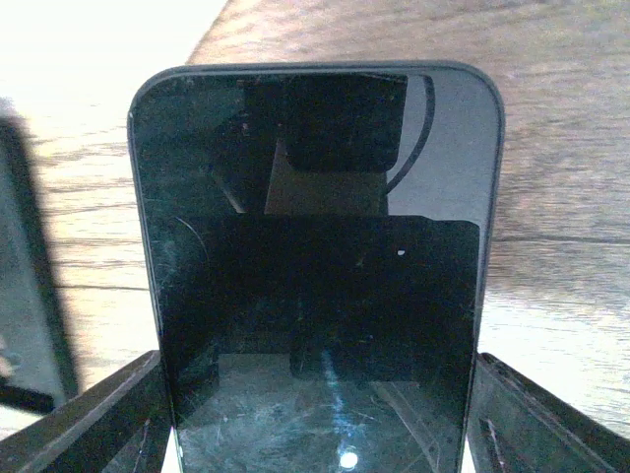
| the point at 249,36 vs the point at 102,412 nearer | the point at 102,412 |
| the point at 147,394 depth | 80 mm |
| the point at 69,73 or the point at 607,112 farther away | the point at 69,73 |
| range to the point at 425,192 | 75 mm |
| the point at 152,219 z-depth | 79 mm |
